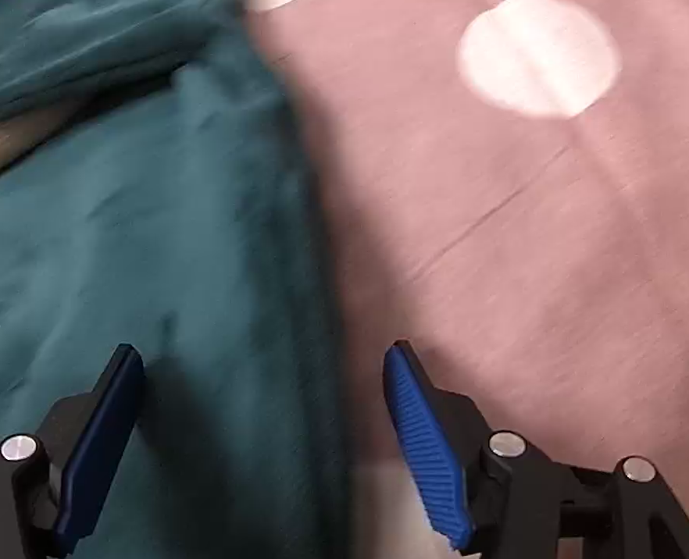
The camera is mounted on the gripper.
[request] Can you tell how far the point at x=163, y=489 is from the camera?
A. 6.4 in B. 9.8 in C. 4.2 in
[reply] C. 4.2 in
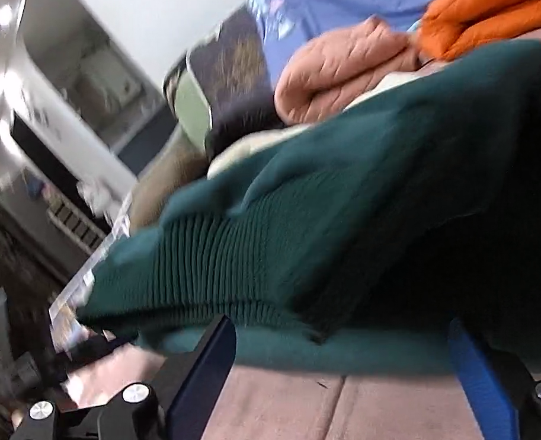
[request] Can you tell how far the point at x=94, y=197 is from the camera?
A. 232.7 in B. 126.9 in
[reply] B. 126.9 in
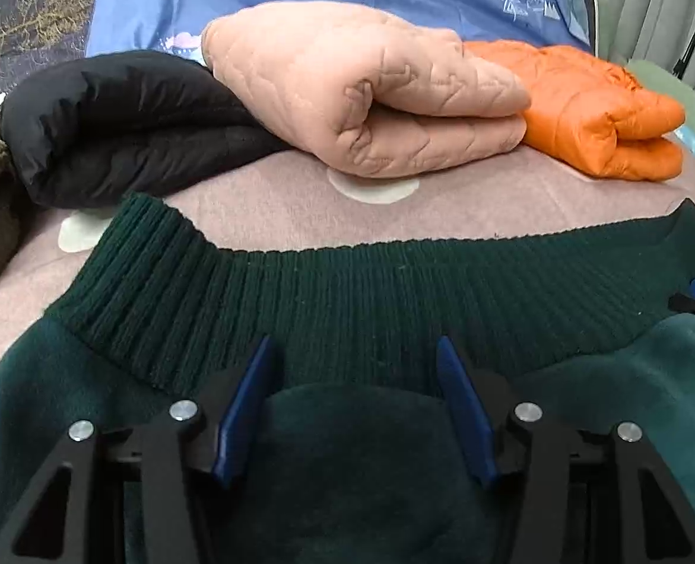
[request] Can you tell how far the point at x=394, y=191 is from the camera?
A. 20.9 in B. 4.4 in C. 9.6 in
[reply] C. 9.6 in
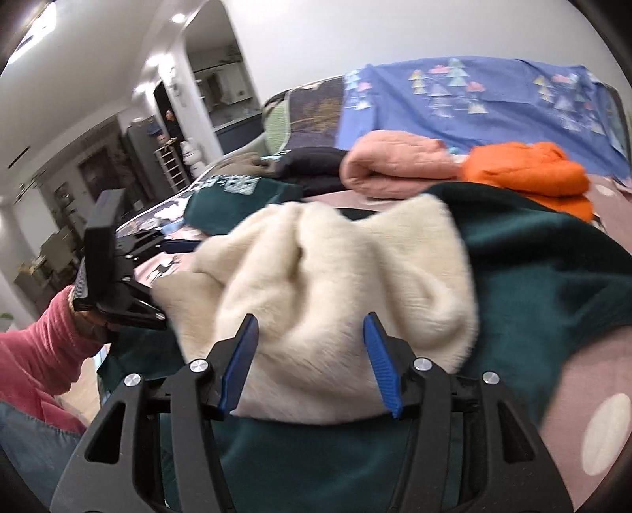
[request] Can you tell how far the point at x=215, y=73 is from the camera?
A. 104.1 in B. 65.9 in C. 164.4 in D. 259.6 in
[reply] A. 104.1 in
